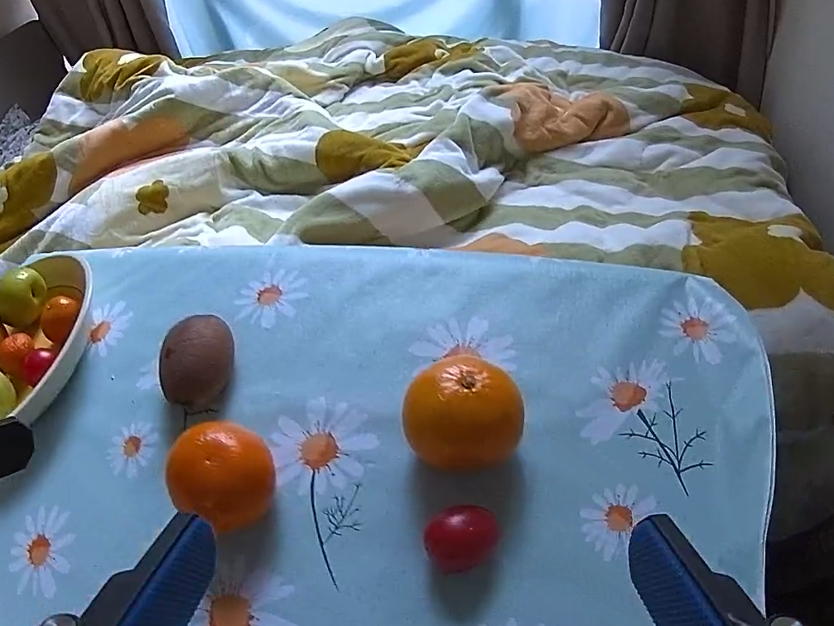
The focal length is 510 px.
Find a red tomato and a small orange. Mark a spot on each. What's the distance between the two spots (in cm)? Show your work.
Red tomato: at (460, 539), depth ≈ 21.7 cm
Small orange: at (460, 408), depth ≈ 22.8 cm
Difference across the image ≈ 5.8 cm
Depth difference = 22.8 − 21.7 = 1.1 cm
Straight-line distance = √(difference across the image² + depth difference²) = √(5.8² + 1.1²) = 5.9 cm
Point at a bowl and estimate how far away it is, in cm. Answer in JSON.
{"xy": [65, 274], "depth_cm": 37.3}
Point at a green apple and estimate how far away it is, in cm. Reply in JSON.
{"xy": [23, 293], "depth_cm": 33.4}
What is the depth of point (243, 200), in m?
0.729
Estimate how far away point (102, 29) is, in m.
1.051
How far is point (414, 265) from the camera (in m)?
0.349
